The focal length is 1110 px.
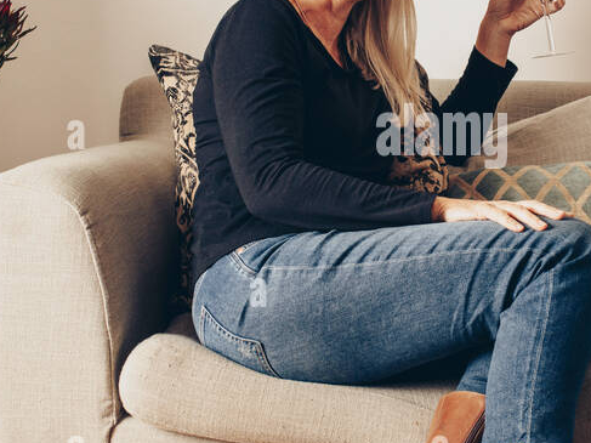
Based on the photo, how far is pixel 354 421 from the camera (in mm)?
1463

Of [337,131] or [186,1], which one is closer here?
[337,131]

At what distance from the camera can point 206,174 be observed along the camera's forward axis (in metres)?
1.65

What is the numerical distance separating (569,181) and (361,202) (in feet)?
1.65

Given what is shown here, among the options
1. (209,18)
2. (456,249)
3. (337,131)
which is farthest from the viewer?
(209,18)

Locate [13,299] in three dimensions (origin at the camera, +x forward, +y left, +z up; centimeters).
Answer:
(158, 38, -11)

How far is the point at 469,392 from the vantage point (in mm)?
1398

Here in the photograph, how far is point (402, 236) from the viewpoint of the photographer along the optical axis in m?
1.43

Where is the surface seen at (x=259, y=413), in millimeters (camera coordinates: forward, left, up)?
(1489, 46, -253)

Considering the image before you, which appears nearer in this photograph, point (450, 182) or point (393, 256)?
point (393, 256)

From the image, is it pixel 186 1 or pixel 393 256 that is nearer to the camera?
pixel 393 256

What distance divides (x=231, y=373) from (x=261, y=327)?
0.28 ft

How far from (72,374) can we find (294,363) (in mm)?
317

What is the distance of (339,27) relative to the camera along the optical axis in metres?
1.74

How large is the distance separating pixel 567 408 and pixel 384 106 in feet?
2.00

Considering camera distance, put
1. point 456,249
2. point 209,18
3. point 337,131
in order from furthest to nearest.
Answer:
1. point 209,18
2. point 337,131
3. point 456,249

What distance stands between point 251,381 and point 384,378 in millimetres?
176

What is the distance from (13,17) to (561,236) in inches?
45.5

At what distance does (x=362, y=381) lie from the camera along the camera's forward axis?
1.49m

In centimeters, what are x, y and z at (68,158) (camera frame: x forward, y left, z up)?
(169, 33, 9)

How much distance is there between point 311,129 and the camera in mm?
1625

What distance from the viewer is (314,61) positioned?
163 cm

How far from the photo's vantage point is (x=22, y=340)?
1.59 meters
